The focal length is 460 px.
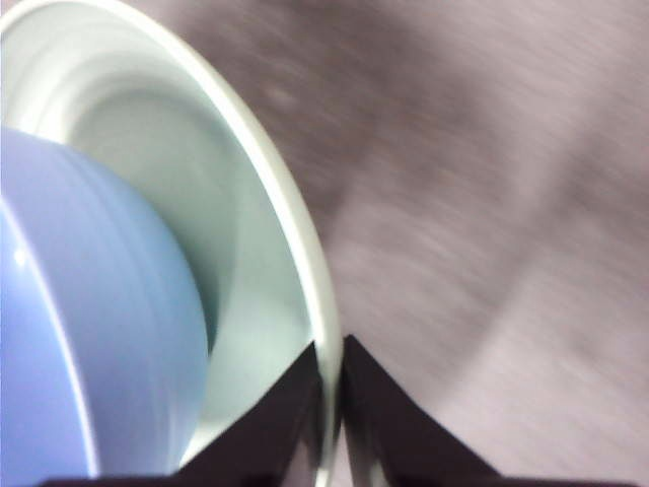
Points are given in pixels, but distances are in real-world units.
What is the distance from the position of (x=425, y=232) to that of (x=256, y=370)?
0.253 ft

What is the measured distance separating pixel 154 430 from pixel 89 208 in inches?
1.98

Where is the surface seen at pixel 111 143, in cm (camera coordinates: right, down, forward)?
(-6.7, -3.0, 13.9)

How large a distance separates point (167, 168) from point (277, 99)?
2.68 inches

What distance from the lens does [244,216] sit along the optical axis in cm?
12.2

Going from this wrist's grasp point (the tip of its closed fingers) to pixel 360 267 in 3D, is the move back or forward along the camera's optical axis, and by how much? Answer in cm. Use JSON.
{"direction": "forward", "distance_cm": 5.4}

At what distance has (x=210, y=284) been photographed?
13.7 centimetres

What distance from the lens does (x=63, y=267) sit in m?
0.088

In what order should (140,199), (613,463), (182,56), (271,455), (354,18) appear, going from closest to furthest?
1. (271,455)
2. (182,56)
3. (140,199)
4. (613,463)
5. (354,18)

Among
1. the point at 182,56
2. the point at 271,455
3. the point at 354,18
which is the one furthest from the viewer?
the point at 354,18

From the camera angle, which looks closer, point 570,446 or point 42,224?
point 42,224

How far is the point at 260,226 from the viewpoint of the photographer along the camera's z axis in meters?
0.120

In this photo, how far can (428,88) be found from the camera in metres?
0.161

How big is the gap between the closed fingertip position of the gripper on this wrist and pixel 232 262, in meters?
0.038

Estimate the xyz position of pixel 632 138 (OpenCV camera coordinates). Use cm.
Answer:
(9.0, -3.1, 13.8)

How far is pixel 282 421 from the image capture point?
0.080 metres

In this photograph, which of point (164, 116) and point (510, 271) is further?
point (510, 271)

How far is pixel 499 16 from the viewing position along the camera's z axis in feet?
0.491

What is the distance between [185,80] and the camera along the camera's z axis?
11.4cm

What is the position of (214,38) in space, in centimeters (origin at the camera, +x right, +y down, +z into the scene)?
(-5.0, -8.7, 19.6)

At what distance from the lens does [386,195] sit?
0.559 feet

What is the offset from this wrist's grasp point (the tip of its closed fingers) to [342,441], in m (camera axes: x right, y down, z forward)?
(0.002, 0.029, 0.012)

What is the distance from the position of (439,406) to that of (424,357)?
0.018 m

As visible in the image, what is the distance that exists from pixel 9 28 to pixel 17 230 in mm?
75

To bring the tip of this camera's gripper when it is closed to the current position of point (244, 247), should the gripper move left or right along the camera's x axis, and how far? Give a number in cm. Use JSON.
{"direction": "left", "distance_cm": 2.5}

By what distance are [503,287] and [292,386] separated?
9.3cm

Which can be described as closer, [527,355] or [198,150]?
[198,150]
